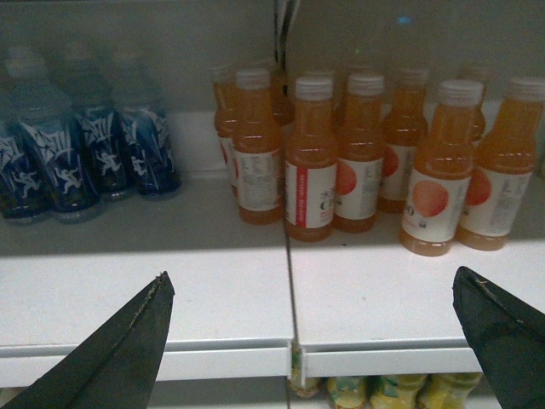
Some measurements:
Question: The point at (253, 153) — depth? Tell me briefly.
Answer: I'd estimate 42.5 cm.

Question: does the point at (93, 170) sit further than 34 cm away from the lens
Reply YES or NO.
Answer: YES

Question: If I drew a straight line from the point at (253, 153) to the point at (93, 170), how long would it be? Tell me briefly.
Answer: Looks like 25.0 cm.

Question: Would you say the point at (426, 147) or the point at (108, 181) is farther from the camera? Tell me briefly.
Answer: The point at (108, 181) is further.

